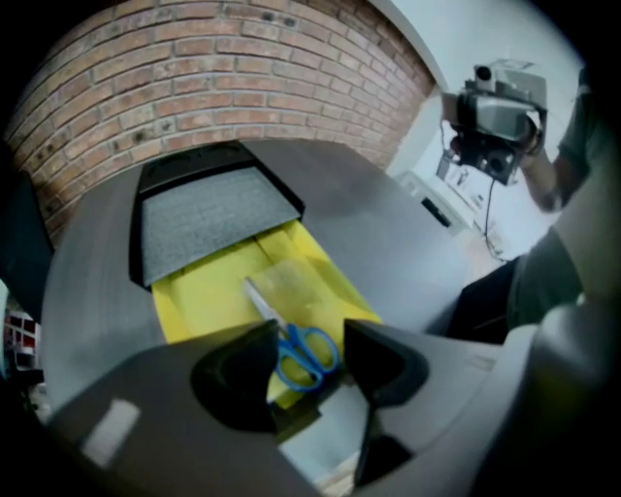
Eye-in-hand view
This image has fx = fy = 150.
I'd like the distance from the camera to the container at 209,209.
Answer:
15.3 centimeters
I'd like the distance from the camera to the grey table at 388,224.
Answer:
33.0 centimeters
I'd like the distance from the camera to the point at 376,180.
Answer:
48.0 centimeters
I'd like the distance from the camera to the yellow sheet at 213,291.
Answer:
15.0 centimeters
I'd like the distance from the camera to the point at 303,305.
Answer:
17.1 centimeters
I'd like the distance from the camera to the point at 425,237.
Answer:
35.6 centimeters
